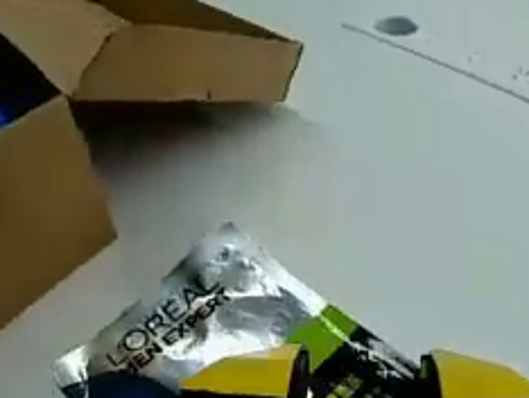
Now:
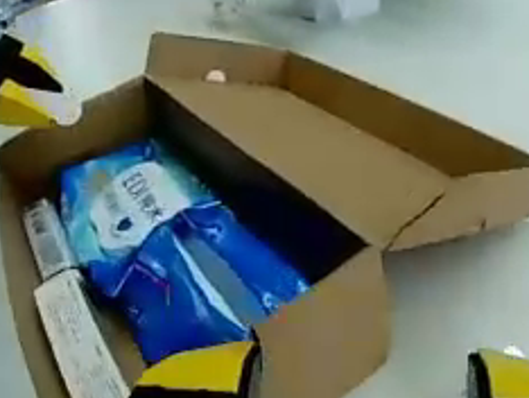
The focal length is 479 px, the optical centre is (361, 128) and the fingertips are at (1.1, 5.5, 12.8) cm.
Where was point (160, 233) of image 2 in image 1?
out of view
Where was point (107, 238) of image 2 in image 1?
out of view
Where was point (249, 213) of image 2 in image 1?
[7, 96]
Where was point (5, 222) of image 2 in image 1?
out of view
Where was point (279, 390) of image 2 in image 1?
out of view
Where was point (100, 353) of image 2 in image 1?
out of view
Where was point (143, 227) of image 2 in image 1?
out of view
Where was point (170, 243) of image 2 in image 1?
out of view
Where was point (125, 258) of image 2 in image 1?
out of view
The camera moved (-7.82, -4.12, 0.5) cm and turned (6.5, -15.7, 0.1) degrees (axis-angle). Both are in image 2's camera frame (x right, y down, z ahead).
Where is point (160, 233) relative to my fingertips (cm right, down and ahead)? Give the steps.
In image 1: out of view, so can't triangulate
Depth by eye ≈ 26.3 cm
Right of the camera ≈ -12.0 cm
Down from the camera ≈ 6.3 cm
From the fingertips = (right, down, depth) − fingertips = (-12.0, 6.3, 26.3) − (1.1, 5.5, 12.8) = (-13.1, 0.8, 13.5) cm
Between the fingers? no
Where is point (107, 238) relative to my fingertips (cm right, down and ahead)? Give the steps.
In image 1: out of view, so can't triangulate
Depth by eye ≈ 30.0 cm
Right of the camera ≈ -18.1 cm
Down from the camera ≈ 7.8 cm
From the fingertips = (right, down, depth) − fingertips = (-18.1, 7.8, 30.0) − (1.1, 5.5, 12.8) = (-19.2, 2.3, 17.2) cm
Between the fingers? no
